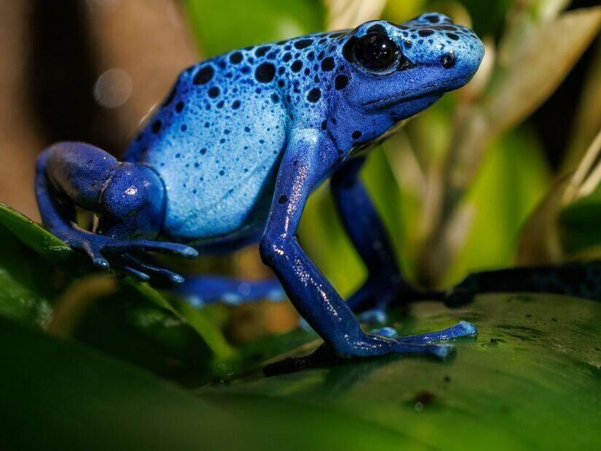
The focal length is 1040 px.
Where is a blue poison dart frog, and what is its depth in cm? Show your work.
Position in the image: (267, 168)
Opposite edges: (66, 241), (477, 66)
Apparent span = sqrt((477 - 66)^2 + (241 - 66)^2) = 447 px
Physical span: about 4.2 cm
Depth = focal length * physical span / apparent span = 1040 * 4.2 / 447 = 9.8 cm
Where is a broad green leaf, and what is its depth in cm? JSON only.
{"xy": [39, 276], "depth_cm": 8.8}
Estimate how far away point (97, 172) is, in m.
0.095
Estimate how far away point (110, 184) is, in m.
0.094
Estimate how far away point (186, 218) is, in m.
0.100
